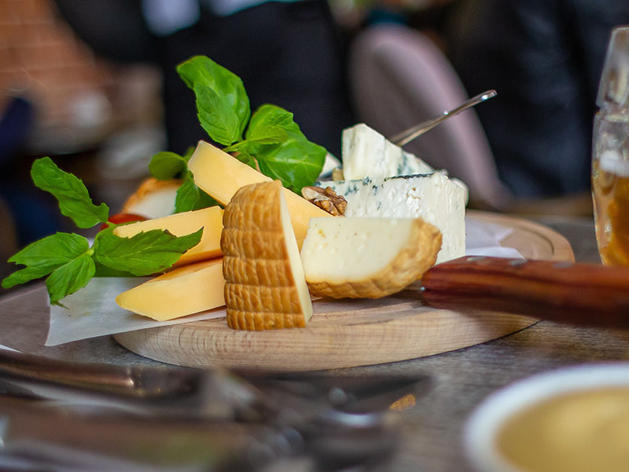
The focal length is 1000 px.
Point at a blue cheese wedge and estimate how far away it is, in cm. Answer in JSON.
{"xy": [410, 204], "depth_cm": 44.6}
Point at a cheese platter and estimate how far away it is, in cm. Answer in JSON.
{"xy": [351, 325], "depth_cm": 38.3}
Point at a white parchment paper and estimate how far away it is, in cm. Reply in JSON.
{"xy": [114, 317], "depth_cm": 41.7}
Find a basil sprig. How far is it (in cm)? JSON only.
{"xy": [79, 253], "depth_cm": 41.8}
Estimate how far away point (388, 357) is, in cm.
39.1
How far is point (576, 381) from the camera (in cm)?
29.7
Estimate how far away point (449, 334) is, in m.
0.392
